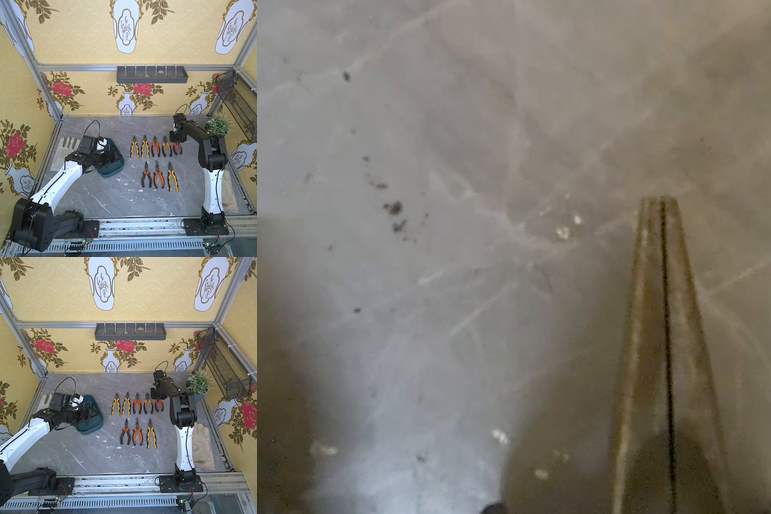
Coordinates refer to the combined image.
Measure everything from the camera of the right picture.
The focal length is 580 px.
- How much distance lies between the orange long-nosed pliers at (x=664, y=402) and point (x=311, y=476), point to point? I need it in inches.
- 2.4 in
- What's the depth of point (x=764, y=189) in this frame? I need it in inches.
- 3.3 in
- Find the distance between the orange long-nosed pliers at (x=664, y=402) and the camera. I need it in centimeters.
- 7.8 cm
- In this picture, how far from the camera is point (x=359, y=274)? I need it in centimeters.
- 9.8 cm
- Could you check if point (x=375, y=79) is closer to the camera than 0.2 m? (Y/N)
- Y
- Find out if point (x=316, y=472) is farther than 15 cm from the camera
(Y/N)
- N
